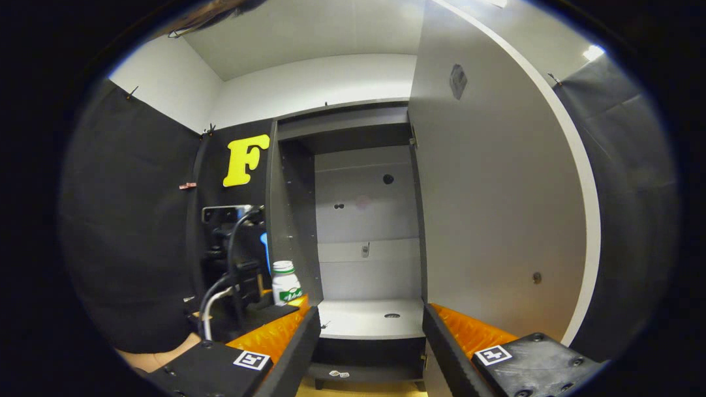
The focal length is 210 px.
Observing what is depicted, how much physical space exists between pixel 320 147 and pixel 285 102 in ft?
2.134

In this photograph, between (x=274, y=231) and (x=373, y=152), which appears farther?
(x=373, y=152)

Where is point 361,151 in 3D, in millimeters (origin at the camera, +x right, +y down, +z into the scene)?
(31, -201, 770)

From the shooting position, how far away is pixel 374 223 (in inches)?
28.31

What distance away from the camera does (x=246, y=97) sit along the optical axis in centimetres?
108.5

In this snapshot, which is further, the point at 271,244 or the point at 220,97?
the point at 220,97

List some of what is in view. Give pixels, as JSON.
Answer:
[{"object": "cabinet door", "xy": [497, 190]}]

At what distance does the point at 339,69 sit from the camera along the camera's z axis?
1.148m

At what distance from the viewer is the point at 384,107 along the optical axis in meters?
0.465

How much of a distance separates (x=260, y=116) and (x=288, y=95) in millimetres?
220

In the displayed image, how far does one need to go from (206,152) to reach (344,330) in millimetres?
1171

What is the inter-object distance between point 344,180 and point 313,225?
0.696ft

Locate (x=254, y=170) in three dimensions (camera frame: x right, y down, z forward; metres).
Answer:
(-0.470, -0.159, 0.920)

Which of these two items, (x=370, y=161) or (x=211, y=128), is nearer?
(x=370, y=161)

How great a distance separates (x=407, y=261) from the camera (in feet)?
2.225

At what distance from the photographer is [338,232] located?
729 millimetres

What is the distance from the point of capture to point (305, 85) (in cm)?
109.9

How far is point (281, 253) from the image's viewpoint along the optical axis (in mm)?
461
